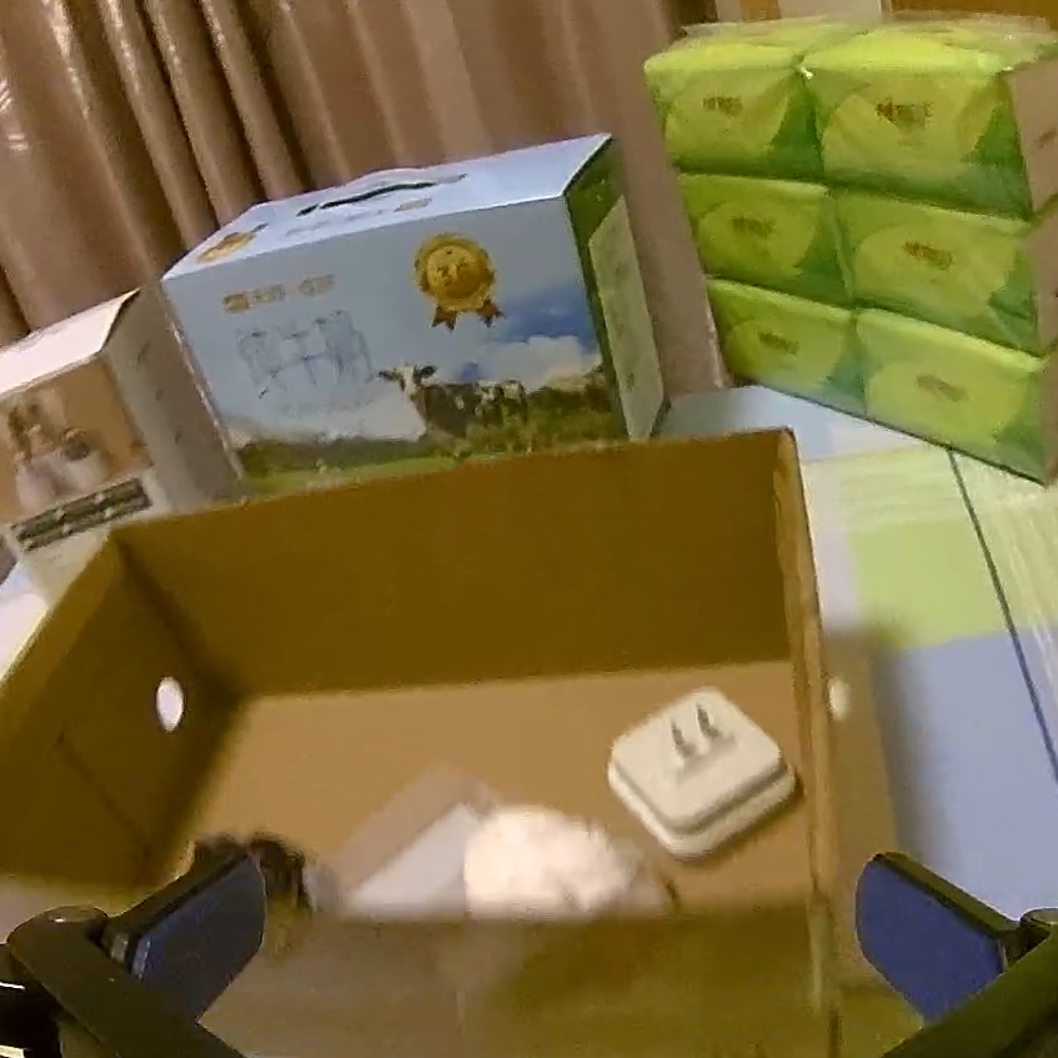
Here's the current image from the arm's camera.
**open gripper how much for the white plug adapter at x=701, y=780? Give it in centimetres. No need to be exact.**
6 centimetres or so.

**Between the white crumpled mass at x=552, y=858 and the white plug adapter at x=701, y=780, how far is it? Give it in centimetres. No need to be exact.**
I'd say 7 centimetres.

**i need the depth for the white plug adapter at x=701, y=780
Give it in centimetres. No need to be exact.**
Its depth is about 36 centimetres.

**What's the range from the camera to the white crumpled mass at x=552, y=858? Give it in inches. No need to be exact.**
About 13 inches.

